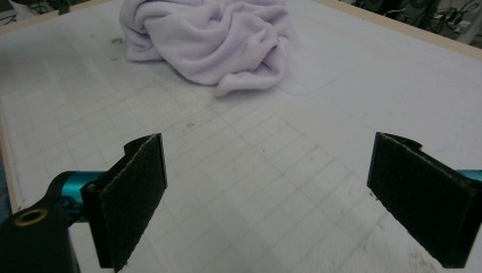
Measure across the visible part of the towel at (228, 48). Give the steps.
Real size ≈ 22.0 cm
Edges: (126, 48), (287, 48)
Apparent size = 287 - 126 = 161 px
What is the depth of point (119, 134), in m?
0.26
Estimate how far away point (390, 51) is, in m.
0.34
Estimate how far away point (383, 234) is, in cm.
17.9
